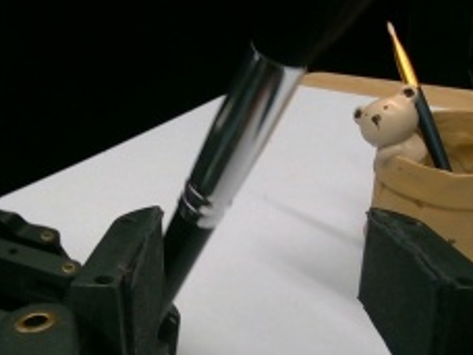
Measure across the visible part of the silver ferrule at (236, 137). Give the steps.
Actual size: about 3.9 cm
Opposite edges: (191, 222), (276, 63)
Size in the image = sqrt((276 - 191)^2 + (222 - 63)^2) = 180 px
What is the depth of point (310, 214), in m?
0.334
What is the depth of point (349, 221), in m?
0.318
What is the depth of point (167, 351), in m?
0.152
